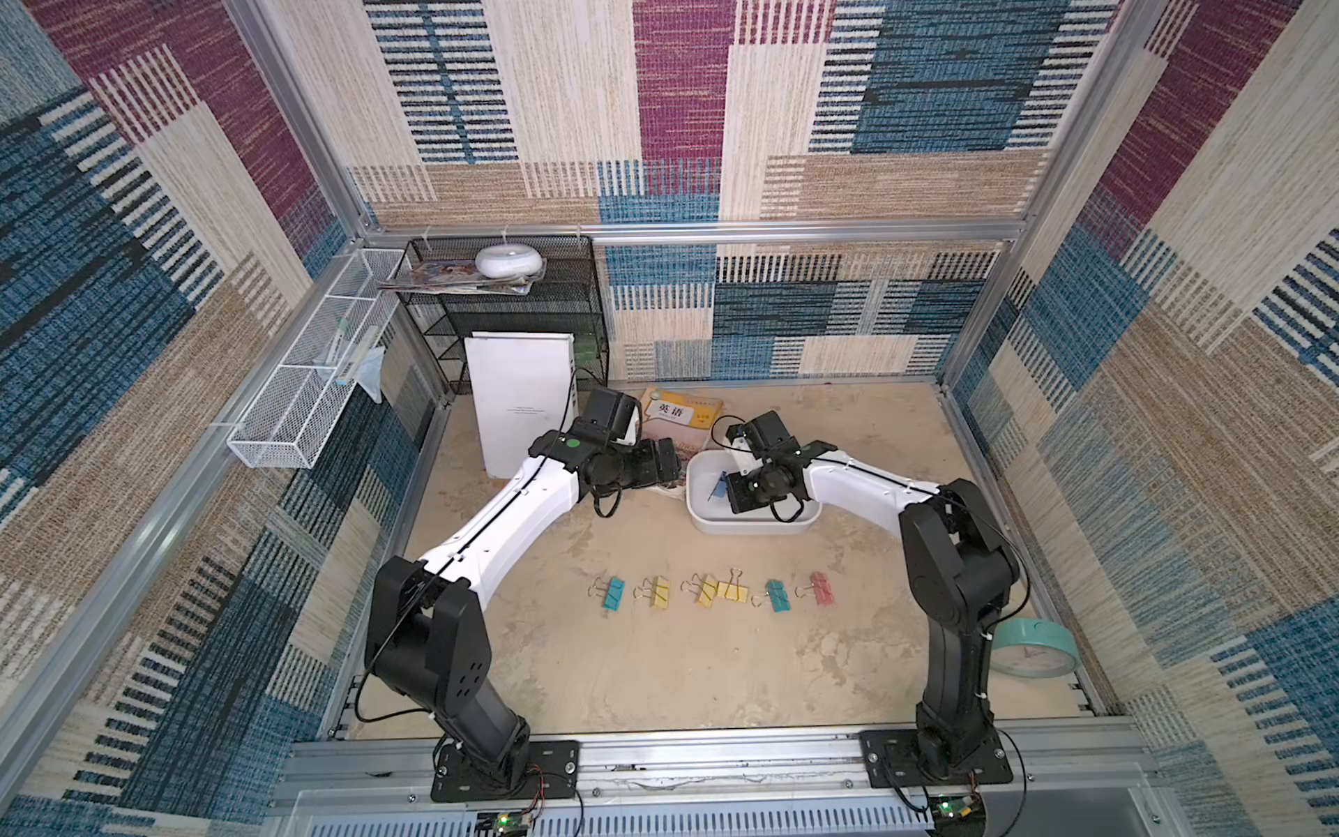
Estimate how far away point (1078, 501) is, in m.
0.88
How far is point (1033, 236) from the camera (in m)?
0.96
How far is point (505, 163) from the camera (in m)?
0.87
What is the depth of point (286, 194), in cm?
78.6
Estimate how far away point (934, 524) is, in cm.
52.9
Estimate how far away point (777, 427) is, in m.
0.80
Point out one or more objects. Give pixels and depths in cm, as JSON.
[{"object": "magazine on shelf top", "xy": [462, 276], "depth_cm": 92.0}, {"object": "white round device", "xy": [505, 261], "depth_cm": 87.9}, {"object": "black wire mesh shelf", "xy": [565, 300], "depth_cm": 110.0}]
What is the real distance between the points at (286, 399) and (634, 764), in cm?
71.2
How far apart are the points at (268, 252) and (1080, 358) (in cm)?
124.8
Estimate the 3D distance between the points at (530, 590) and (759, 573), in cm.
40.4
